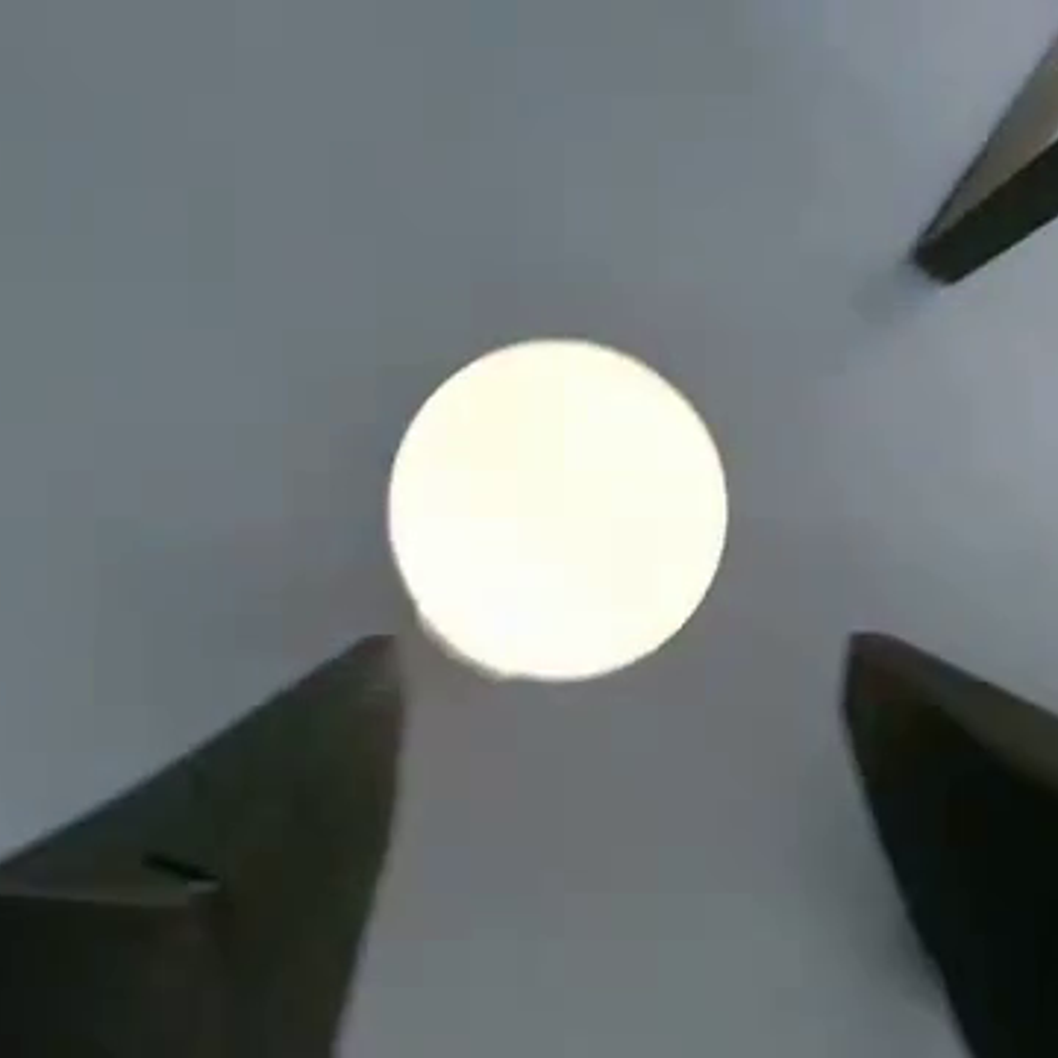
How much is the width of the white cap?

0.045 metres.

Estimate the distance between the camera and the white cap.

0.128 metres.

